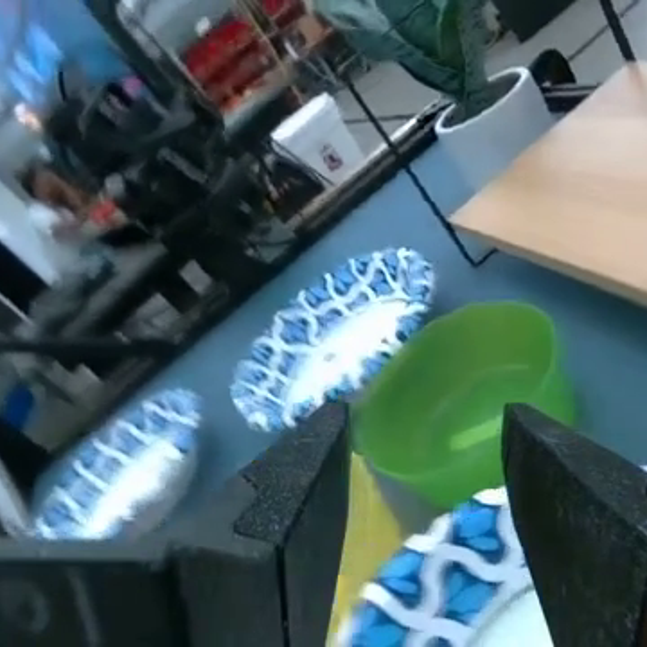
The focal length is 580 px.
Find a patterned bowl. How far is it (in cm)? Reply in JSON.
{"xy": [344, 324], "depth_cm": 52.7}
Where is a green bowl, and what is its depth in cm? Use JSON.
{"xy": [477, 365], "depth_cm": 35.1}
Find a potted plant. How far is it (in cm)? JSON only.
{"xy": [425, 35], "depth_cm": 48.6}
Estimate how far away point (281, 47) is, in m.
4.059
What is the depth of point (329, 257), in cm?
68.9
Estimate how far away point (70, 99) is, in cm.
57.1
